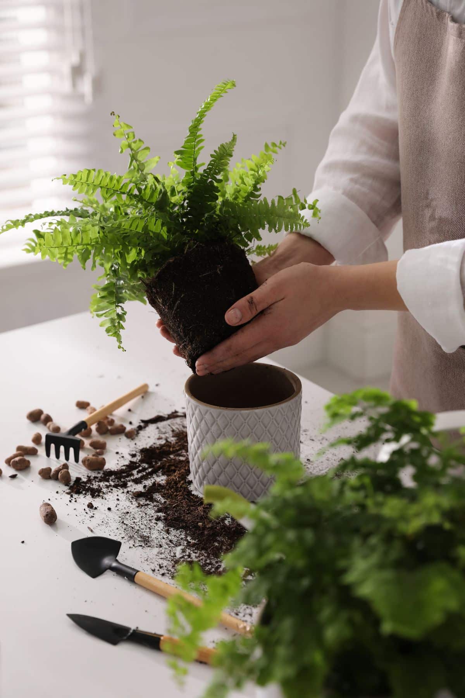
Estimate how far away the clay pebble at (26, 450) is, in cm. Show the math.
Edge pixels: (15, 449), (38, 451)
Real size ≈ 3.4 cm
Size in the image = √((38 - 15)² + (451 - 449)²) = 23 px
Focal length ≈ 670 px
Depth = focal length · real size / size in the image = 670 · 3.4 / 23 = 99.0 cm
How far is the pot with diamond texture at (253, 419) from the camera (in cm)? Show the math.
Edge pixels: (251, 363), (251, 501)
Real size ≈ 18.2 cm
Size in the image = 501 - 363 = 138 px
Depth = focal length · real size / size in the image = 670 · 18.2 / 138 = 88.4 cm
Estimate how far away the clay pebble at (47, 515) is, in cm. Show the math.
Edge pixels: (41, 503), (54, 524)
Real size ≈ 3.1 cm
Size in the image = √((54 - 41)² + (524 - 503)²) = 25 px
Depth = focal length · real size / size in the image = 670 · 3.1 / 25 = 83.1 cm
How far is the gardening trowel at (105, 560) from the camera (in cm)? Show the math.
Edge pixels: (72, 556), (247, 623)
Real size ≈ 21.7 cm
Size in the image = √((247 - 72)² + (623 - 556)²) = 187 px
Depth = focal length · real size / size in the image = 670 · 21.7 / 187 = 77.7 cm
